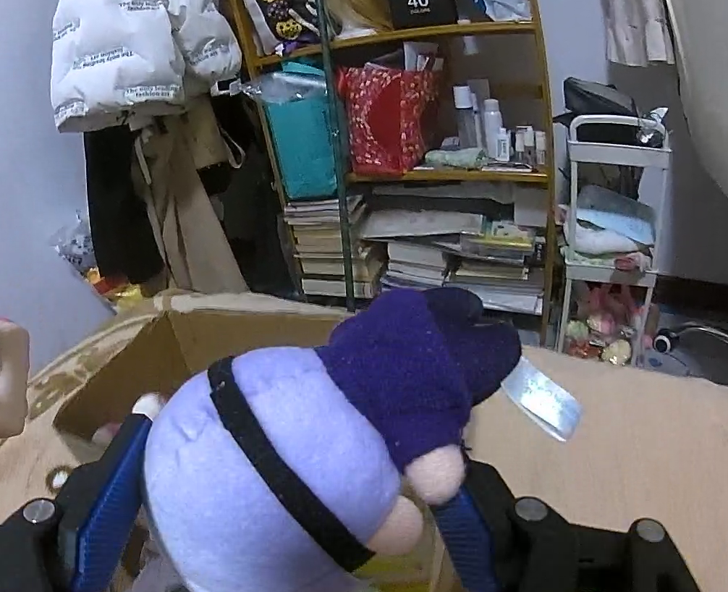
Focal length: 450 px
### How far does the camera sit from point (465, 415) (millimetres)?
98 mm

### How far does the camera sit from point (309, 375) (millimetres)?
98 mm

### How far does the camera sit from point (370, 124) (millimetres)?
962 mm

